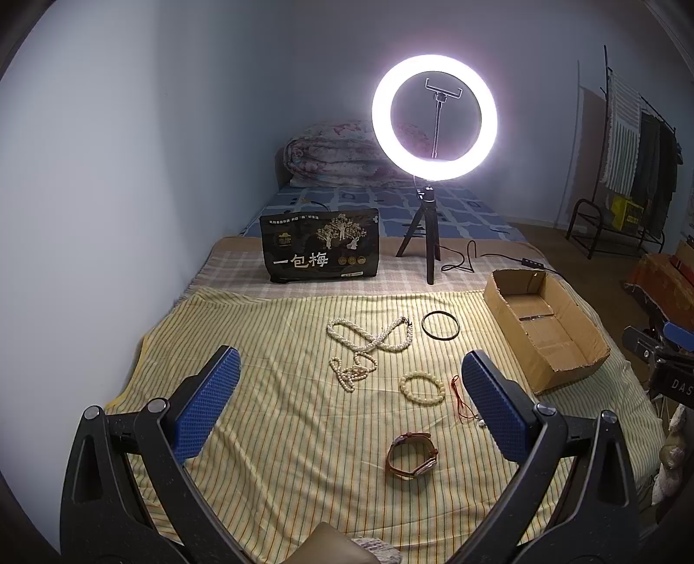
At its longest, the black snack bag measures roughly 23.6 cm.
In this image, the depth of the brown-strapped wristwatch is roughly 26.6 cm.
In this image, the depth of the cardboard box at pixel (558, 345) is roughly 36.9 cm.
